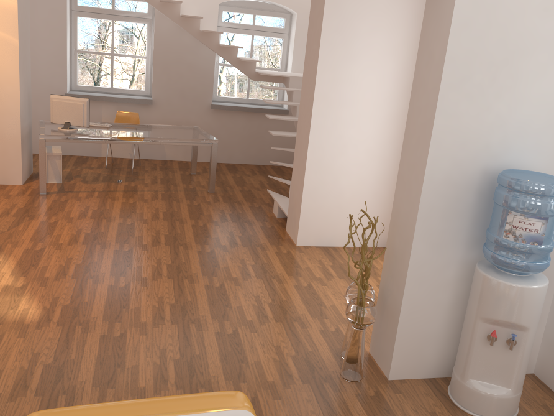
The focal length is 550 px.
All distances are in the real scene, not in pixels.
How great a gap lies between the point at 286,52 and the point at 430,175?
6807 millimetres

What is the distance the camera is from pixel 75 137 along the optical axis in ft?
22.1

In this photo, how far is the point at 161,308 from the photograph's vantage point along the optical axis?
170 inches

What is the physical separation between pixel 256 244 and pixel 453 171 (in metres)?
2.93

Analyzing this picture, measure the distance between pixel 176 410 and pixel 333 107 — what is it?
13.1 ft

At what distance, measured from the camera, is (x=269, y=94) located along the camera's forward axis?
11.5 metres

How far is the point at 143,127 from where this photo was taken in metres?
7.78

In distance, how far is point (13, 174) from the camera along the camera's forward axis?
7.04m

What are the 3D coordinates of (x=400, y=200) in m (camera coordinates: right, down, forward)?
(0.80, -0.05, 3.59)

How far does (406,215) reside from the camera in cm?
350

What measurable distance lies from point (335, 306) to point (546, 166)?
2.02m

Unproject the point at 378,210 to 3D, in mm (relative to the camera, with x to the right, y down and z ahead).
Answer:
(1115, 27, 6050)

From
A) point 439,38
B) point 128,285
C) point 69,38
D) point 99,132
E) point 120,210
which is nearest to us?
point 439,38

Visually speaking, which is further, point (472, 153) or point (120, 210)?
point (120, 210)

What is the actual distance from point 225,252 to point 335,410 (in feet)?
8.30

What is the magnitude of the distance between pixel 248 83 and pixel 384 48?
4395 millimetres

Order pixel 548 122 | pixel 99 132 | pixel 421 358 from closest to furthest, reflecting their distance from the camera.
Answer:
1. pixel 548 122
2. pixel 421 358
3. pixel 99 132

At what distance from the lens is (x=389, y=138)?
19.1ft

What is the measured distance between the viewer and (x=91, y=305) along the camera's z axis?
14.0ft

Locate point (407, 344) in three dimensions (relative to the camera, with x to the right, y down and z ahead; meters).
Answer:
(0.85, 0.90, 3.63)

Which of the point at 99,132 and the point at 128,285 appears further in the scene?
the point at 99,132

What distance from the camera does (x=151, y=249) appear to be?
215 inches

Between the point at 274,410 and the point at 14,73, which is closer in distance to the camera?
the point at 274,410
